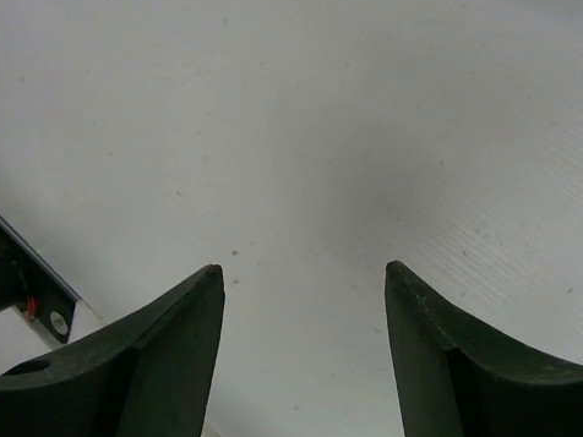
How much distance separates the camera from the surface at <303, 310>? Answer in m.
0.37 m
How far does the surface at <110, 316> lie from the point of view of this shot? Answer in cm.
53 cm
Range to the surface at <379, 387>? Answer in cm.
35 cm
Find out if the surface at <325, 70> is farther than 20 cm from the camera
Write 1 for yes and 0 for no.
1
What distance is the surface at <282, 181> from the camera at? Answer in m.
0.34 m
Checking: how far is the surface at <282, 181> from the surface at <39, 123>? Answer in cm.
29 cm
